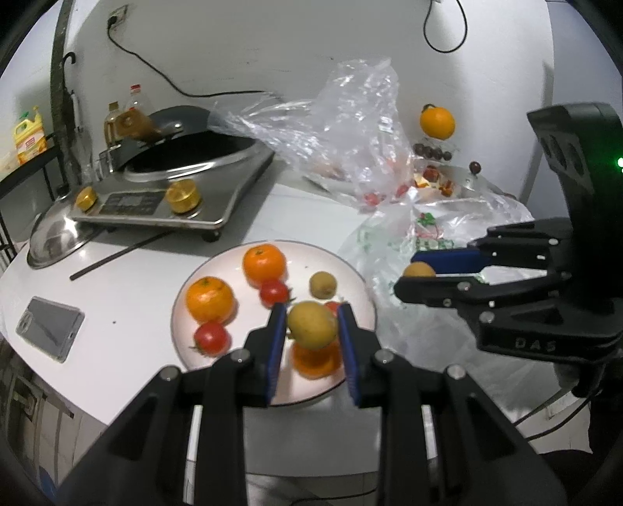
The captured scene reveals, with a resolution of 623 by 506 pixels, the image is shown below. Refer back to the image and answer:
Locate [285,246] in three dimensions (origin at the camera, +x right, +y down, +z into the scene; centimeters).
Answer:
(-2.7, -0.5, 26.1)

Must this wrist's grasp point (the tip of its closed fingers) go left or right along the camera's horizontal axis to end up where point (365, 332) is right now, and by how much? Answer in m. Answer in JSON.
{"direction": "right", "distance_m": 0.024}

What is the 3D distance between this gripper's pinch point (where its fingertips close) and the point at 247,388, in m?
0.068

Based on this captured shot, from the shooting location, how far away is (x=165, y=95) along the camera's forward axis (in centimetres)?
50.8

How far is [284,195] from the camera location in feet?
1.421

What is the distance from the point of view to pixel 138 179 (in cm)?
28.8

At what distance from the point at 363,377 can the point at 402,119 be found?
2.328ft

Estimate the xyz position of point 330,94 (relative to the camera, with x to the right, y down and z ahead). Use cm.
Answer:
(3.0, -22.9, 29.4)

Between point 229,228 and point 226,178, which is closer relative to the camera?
point 226,178

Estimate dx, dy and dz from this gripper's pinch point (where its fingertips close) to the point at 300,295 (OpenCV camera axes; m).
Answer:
(-0.010, 0.009, 0.103)

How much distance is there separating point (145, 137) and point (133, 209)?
0.097 meters

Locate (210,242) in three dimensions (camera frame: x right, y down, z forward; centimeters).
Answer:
(-13.7, -1.2, 30.8)

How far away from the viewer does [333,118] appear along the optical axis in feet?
1.059

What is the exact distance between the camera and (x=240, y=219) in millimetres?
359

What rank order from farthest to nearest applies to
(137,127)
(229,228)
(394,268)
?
(229,228) → (394,268) → (137,127)

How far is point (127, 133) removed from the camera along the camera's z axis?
0.165 metres

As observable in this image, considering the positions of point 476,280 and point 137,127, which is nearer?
point 476,280

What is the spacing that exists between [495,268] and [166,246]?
49.1 centimetres

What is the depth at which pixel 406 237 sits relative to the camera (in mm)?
307

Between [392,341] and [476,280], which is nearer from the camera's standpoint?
[476,280]

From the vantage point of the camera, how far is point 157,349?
0.579 ft

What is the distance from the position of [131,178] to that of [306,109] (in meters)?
0.366

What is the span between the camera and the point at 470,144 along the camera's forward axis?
601 mm

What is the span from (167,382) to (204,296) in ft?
0.417

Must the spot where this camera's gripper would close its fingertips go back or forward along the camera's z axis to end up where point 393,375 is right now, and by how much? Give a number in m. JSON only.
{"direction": "back", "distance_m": 0.064}

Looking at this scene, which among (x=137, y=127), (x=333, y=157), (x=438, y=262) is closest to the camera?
(x=438, y=262)

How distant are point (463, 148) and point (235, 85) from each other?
0.728 metres
